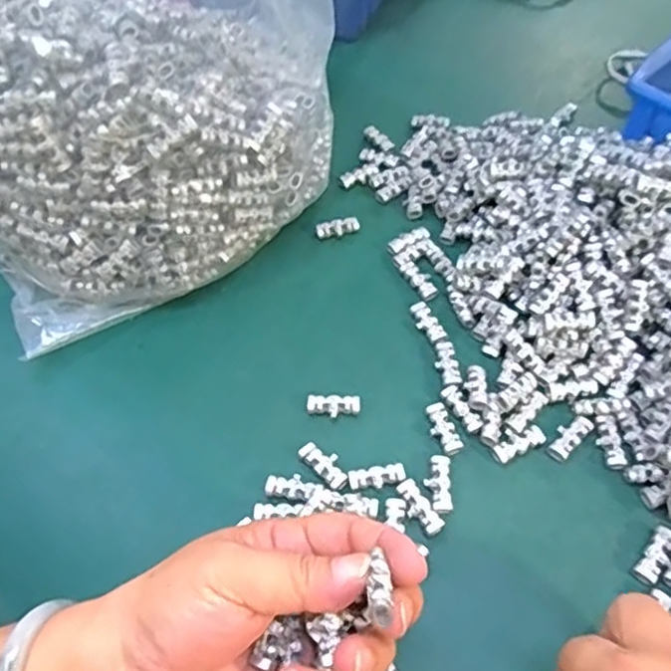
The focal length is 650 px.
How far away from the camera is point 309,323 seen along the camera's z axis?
1.361ft

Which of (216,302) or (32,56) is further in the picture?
(216,302)

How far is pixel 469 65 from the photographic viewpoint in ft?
1.917

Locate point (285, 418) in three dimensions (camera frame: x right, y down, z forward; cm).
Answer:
(-2.9, 4.7, 37.1)

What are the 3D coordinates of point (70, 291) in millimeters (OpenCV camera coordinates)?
(-163, -27, 400)

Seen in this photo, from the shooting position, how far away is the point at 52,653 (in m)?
0.238

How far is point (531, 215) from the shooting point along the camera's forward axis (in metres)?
0.417

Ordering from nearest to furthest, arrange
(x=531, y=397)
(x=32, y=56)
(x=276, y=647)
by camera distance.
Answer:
(x=276, y=647) < (x=32, y=56) < (x=531, y=397)

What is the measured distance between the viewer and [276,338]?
407 millimetres

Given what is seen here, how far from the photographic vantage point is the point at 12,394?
0.379 metres

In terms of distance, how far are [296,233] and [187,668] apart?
0.971ft

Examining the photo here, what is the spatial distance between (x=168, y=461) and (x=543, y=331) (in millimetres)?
227

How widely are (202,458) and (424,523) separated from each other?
0.123m

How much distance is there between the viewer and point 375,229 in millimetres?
459

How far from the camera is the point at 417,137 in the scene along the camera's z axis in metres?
0.506

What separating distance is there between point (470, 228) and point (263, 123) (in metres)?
0.157

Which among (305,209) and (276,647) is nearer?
(276,647)

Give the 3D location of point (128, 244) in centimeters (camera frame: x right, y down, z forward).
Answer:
(-12.0, -5.3, 37.9)

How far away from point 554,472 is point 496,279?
123 mm

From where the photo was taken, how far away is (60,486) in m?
0.346

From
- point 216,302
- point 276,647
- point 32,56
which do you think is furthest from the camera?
point 216,302

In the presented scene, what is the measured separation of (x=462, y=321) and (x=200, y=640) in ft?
0.817
